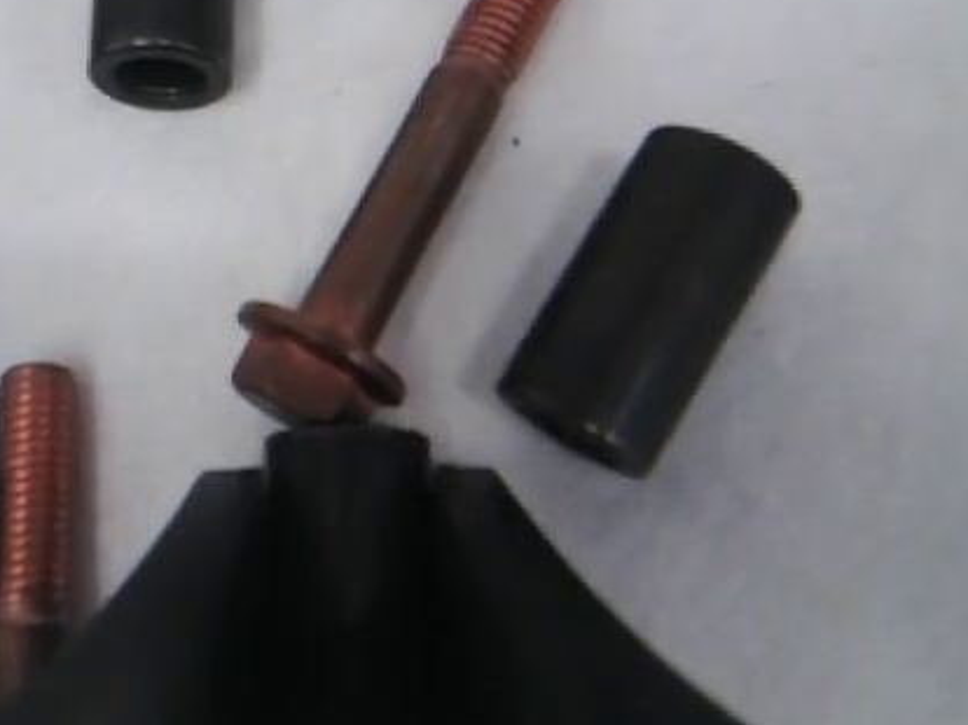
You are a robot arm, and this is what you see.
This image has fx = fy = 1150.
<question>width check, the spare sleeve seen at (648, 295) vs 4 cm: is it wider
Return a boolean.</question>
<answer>False</answer>
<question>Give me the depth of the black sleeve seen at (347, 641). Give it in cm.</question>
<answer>10.5 cm.</answer>
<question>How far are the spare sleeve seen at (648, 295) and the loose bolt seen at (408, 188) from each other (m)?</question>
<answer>0.028 m.</answer>
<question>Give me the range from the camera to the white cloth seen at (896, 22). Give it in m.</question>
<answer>0.130 m.</answer>
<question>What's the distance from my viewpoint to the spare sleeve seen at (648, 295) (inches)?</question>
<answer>4.4 in.</answer>
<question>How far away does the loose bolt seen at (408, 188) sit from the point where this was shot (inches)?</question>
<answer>4.9 in.</answer>
